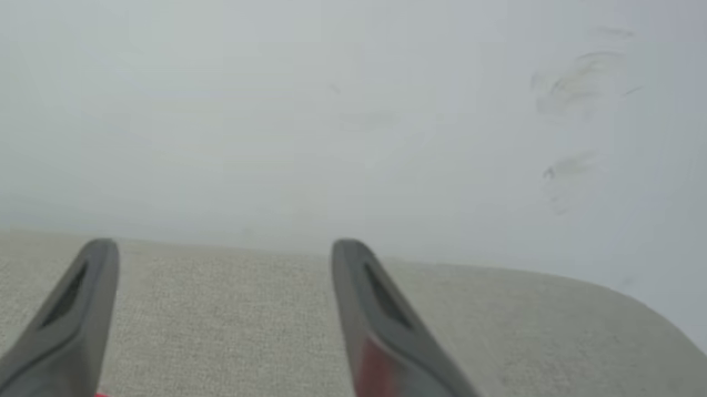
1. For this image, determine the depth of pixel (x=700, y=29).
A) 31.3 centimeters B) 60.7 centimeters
B
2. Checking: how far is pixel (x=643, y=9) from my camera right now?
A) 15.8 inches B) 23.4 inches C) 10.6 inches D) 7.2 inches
B
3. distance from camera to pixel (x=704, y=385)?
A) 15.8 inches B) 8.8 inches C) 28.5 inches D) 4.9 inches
A
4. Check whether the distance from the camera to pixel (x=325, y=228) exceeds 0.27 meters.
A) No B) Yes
B
